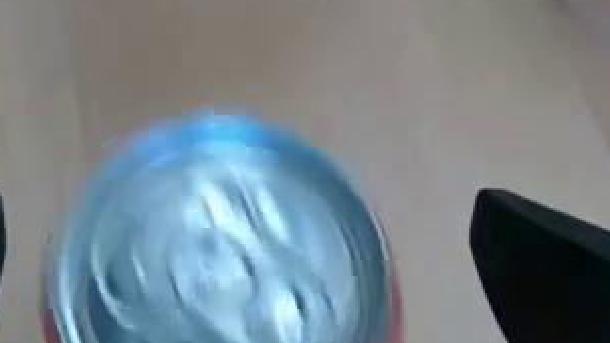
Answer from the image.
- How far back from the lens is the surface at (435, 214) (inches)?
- That's 9.5 inches.
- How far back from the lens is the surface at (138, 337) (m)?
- Approximately 0.103 metres.
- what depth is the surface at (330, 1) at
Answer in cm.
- Looks like 27.1 centimetres.
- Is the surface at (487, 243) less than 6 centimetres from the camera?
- no
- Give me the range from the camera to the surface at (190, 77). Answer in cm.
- The camera is 25.3 centimetres from the surface at (190, 77).
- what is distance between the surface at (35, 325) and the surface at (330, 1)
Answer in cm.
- About 16.8 centimetres apart.
